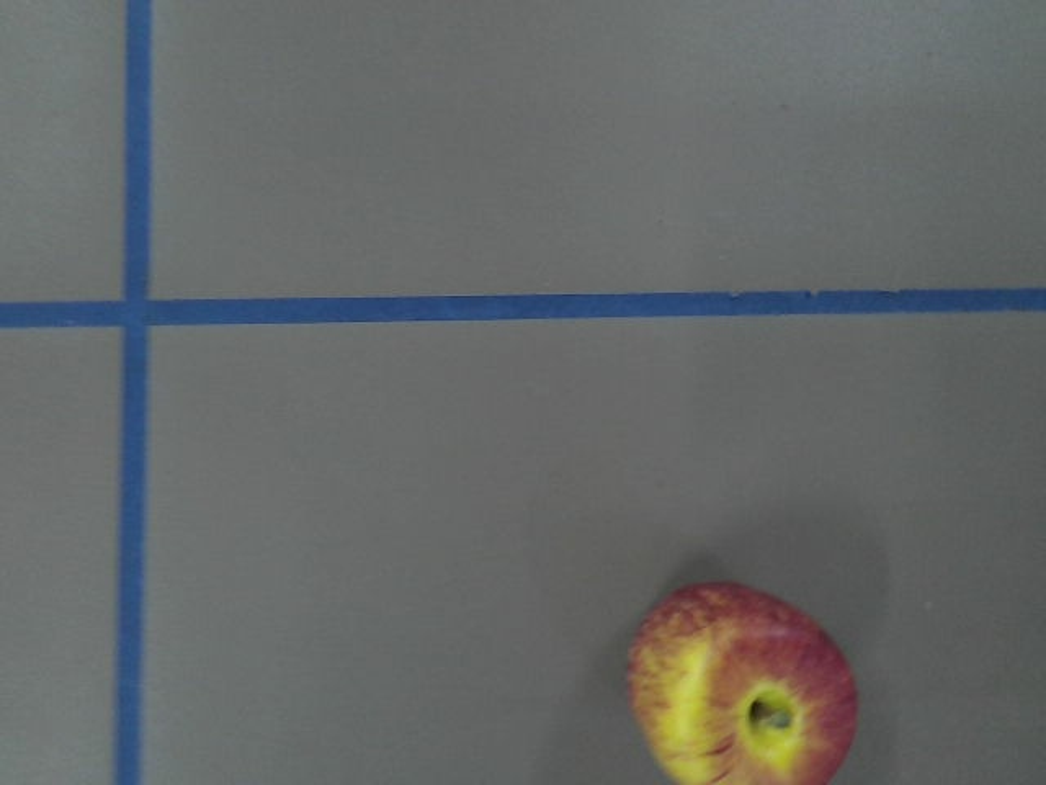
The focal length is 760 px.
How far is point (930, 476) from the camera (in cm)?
30.8
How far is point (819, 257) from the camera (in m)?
0.308
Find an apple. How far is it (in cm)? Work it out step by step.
Position in the image: (742, 694)
Endpoints: (628, 683), (853, 683)
Size in the image = 853 - 628 = 225 px
Actual size: about 7.7 cm
Distance from the camera = focal length * actual size / size in the image = 760 * 7.7 / 225 = 26.0 cm
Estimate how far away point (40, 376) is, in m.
0.286
